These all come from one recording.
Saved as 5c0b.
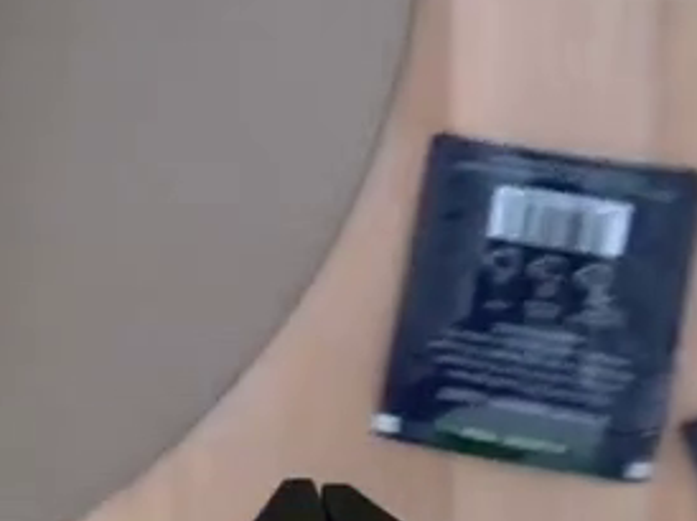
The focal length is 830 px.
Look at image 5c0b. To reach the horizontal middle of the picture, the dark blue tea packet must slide left.
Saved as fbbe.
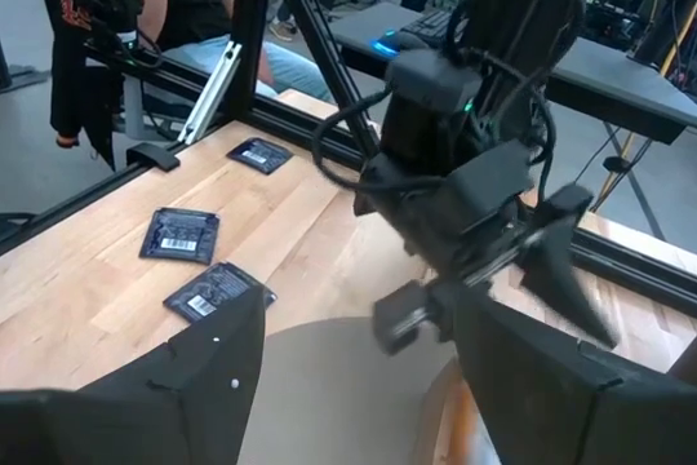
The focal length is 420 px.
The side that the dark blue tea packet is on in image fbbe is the left.
